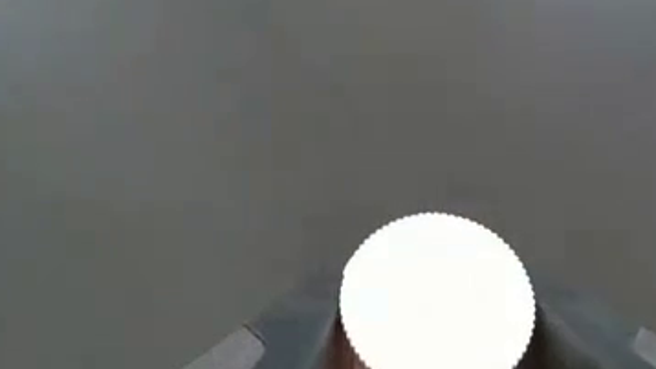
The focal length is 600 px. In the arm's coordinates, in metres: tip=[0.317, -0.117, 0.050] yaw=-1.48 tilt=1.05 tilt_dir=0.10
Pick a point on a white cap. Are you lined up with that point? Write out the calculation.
White cap: pixel (438, 294)
Where the gripper would land, going straight down: (418, 287)
Gap right in the image: about 0.001 m
Gap up in the image: about -0.011 m
Image right, in the arm's axes = (cos(yaw), sin(yaw)) = (cos(-1.48), sin(-1.48)) = (0.091, -0.996)
Image up, in the arm's axes = (-sin(yaw), cos(yaw)) = (0.996, 0.091)
Move = gap right * image right + gap up * image up = 0.001 * (0.091, -0.996) + (-0.011) * (0.996, 0.091) = (-0.011, -0.002) m
Goal = tip + move = (0.317, -0.117) + (-0.011, -0.002) = (0.306, -0.119) m
Distance to move = sqrt((-0.011)^2 + (-0.002)^2) = 0.011 m
Lined up (within 0.02 m)? 0.011 < 0.02, so yes
